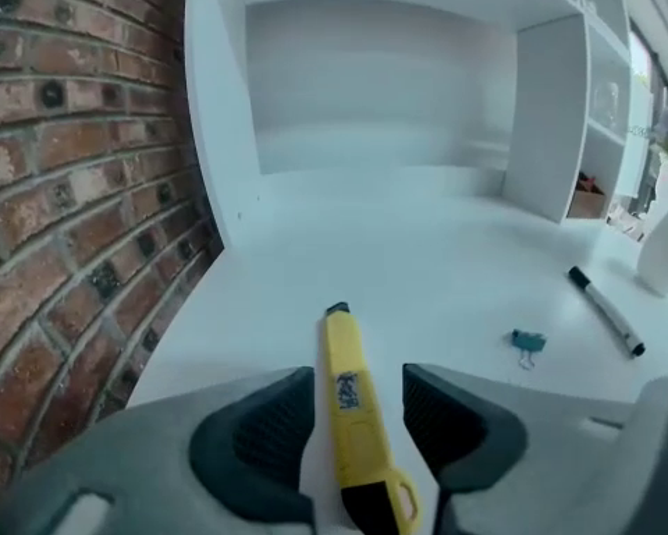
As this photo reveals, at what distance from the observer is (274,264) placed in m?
0.27

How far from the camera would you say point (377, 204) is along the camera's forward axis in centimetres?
46.1

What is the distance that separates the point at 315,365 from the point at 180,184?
45.3cm

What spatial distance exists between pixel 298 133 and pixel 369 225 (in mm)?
349

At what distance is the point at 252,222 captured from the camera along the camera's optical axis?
414 millimetres

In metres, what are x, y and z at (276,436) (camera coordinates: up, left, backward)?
(-0.076, 0.028, -0.080)

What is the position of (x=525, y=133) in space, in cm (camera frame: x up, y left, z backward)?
(36.1, -49.5, -36.2)

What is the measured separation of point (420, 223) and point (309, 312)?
0.872 feet

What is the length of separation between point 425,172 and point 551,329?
1.535 ft

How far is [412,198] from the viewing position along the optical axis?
49.4cm

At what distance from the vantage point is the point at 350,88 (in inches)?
17.43

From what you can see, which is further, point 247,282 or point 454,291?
point 247,282

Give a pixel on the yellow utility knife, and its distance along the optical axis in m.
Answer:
[350, 401], 0.110 m

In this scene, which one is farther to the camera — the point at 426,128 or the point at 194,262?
the point at 426,128

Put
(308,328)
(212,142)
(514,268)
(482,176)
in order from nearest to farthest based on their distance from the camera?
1. (308,328)
2. (514,268)
3. (212,142)
4. (482,176)

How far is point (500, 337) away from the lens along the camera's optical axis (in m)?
0.14

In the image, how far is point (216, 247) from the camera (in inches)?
20.68

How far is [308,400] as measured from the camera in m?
0.11
